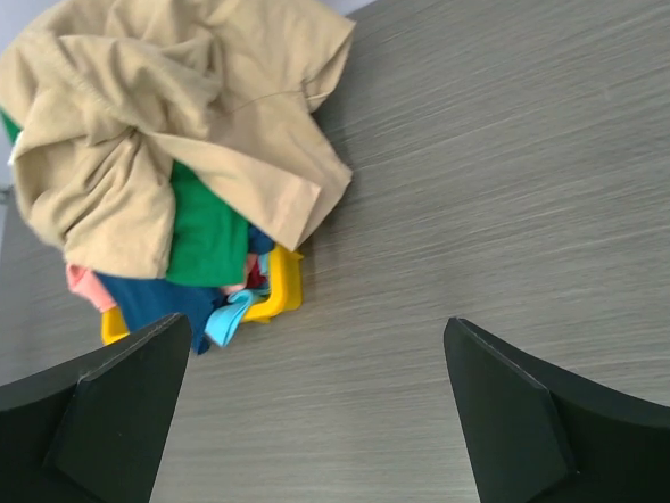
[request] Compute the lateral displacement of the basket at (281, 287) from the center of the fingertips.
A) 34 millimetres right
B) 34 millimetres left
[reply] B
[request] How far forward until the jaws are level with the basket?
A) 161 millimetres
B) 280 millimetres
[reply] A
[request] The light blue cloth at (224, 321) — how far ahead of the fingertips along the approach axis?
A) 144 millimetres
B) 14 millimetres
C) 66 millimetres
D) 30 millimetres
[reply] A
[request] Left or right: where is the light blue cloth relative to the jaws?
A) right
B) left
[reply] B
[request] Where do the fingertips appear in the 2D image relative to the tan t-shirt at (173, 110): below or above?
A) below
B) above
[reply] A
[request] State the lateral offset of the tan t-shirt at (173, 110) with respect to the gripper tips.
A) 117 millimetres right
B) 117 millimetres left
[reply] B
